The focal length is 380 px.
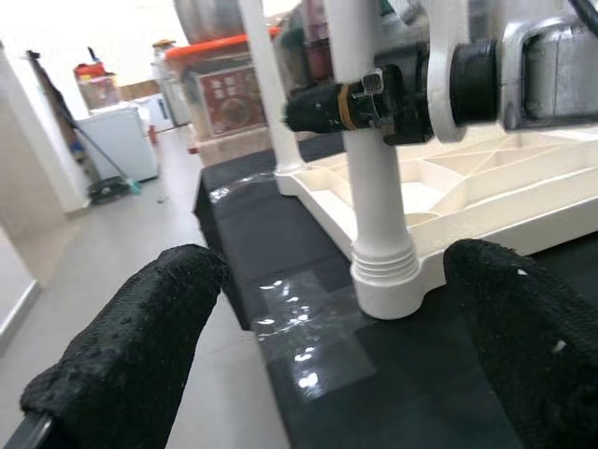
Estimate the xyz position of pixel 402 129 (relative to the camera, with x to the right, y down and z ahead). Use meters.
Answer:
(0.058, -0.054, 0.217)

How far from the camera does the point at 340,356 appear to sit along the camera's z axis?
0.278m

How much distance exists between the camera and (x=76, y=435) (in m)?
0.054

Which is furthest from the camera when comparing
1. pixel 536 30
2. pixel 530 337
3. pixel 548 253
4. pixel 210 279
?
pixel 548 253

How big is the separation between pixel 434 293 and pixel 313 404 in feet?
0.449

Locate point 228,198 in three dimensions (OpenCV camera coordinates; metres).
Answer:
(-0.120, -0.041, 0.634)

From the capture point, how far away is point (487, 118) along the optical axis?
0.627 feet

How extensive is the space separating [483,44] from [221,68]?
1.036 m

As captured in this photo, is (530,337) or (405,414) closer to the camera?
(530,337)

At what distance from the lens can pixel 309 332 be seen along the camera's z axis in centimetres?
30.9

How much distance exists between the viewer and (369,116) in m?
0.223

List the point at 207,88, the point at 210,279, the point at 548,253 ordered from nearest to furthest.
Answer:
the point at 210,279 → the point at 548,253 → the point at 207,88

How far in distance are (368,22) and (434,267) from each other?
18.0cm

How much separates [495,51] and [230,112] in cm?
105.5

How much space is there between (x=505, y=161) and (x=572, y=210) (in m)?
0.157

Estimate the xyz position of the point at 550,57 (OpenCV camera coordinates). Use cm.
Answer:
(10.6, -7.0, 15.9)

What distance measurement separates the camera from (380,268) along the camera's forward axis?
27.4cm

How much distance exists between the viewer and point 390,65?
0.206 metres

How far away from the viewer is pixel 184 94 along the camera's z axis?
1125 millimetres

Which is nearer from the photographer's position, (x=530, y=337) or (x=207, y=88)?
(x=530, y=337)

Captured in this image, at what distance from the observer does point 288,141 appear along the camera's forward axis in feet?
1.734

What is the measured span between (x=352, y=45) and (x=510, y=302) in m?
0.194

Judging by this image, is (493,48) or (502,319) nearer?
(502,319)
